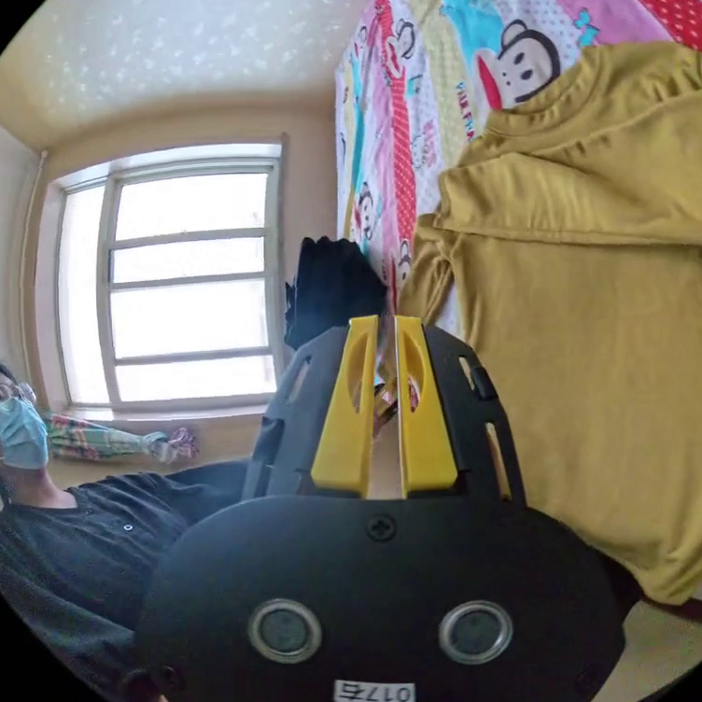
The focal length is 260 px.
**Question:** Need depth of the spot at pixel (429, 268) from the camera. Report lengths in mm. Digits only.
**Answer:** 486

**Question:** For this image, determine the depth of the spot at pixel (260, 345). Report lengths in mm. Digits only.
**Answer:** 1880

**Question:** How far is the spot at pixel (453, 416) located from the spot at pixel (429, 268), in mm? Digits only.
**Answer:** 469

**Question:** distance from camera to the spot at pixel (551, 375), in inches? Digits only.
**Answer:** 10.3

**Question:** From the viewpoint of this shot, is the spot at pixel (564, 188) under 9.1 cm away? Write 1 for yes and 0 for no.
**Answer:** 0

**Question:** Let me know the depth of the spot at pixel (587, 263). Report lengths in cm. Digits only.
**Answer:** 19.6

